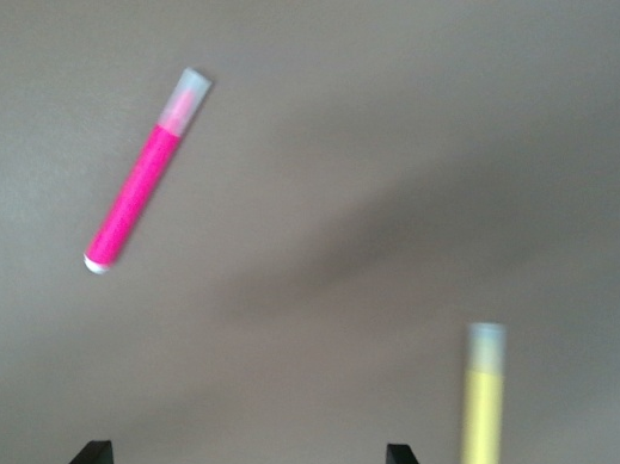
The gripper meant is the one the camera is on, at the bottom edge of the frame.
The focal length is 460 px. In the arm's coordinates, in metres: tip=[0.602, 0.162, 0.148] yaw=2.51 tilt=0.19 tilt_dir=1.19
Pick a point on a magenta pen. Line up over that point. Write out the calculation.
Magenta pen: pixel (108, 243)
Where the gripper would land: (255, 314)
Error right in the picture ~ -0.087 m
Error up in the picture ~ 0.051 m
Picture right, in the arm's axes = (cos(yaw), sin(yaw)) = (cos(2.51), sin(2.51)) = (-0.807, 0.590)
Picture up, in the arm's axes = (-sin(yaw), cos(yaw)) = (-0.590, -0.807)
Move = error right * picture right + error up * picture up = -0.087 * (-0.807, 0.590) + 0.051 * (-0.590, -0.807) = (0.040, -0.092) m
Target = tip + move = (0.602, 0.162) + (0.040, -0.092) = (0.642, 0.070) m
Distance to move = sqrt(0.040**2 + (-0.092)**2) = 0.100 m
Lined up before moving (within 0.02 m)? 0.100 >= 0.02, so no
